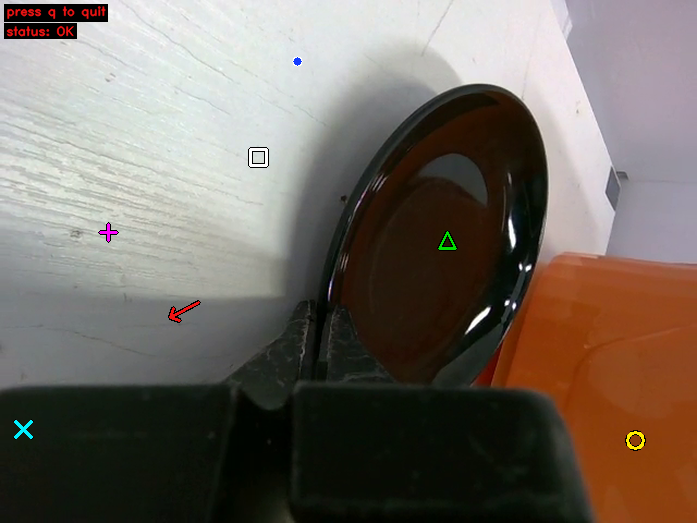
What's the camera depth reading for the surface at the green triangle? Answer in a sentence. The distance from the camera to the surface at the green triangle comes out to 8.1 inches.
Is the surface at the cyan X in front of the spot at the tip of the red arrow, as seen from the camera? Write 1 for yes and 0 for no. 1
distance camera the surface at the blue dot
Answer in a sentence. The range from the camera to the surface at the blue dot is 4.9 inches.
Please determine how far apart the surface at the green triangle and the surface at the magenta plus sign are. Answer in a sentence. The estimated distance from the surface at the magenta plus sign to the surface at the green triangle is 6.0 inches.
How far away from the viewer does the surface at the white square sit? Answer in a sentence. The estimated depth of the surface at the white square from the camera is 4.8 inches.
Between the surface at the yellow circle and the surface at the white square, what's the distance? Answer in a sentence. The surface at the white square lies at a distance from the surface at the yellow circle of about 9.1 inches.
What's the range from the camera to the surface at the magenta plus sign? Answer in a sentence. The range from the camera to the surface at the magenta plus sign is 3.7 inches.
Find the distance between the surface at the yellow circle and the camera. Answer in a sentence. From where the picture was taken, the surface at the yellow circle is about 8.5 inches away.
